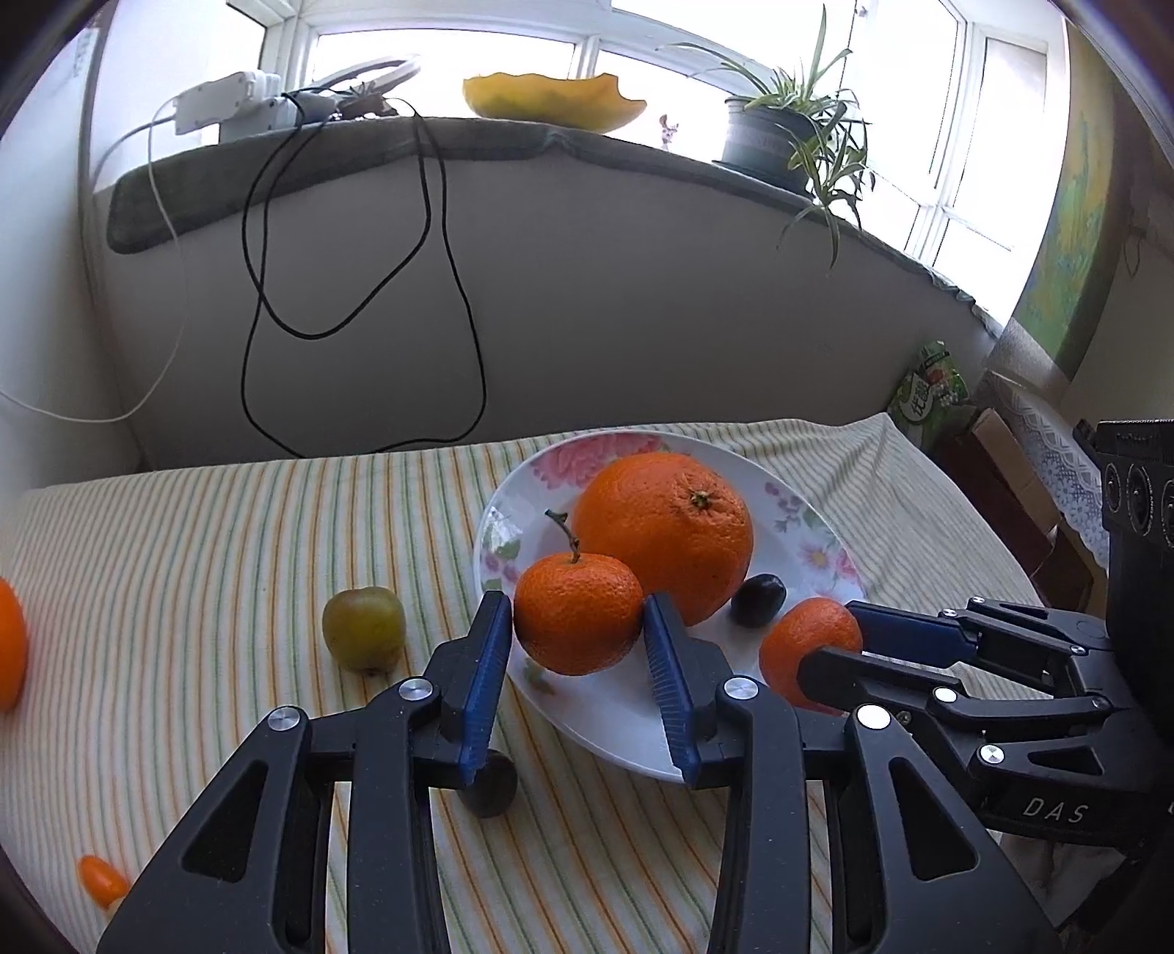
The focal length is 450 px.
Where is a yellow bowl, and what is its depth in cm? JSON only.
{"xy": [593, 104], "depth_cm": 29.7}
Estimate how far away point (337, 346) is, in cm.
36.2
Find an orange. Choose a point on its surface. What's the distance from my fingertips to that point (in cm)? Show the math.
Where the fingertips would meet: at (577, 605), depth: about 13.1 cm
Orange: at (662, 514), depth: about 15.6 cm
Forward = object depth - fingertip depth = 15.6 - 13.1 = 2.5 cm
Right of the fingertips: about 2.9 cm
Down from the fingertips: about -2.5 cm
Distance = sqrt(forward^2 + right^2 + down^2) = sqrt(2.5^2 + 2.9^2 + (-2.5)^2) = 4.6 cm
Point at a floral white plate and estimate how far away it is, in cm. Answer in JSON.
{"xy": [609, 713], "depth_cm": 13.6}
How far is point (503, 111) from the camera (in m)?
0.320
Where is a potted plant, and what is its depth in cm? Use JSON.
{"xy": [800, 130], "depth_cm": 31.0}
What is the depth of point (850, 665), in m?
0.106
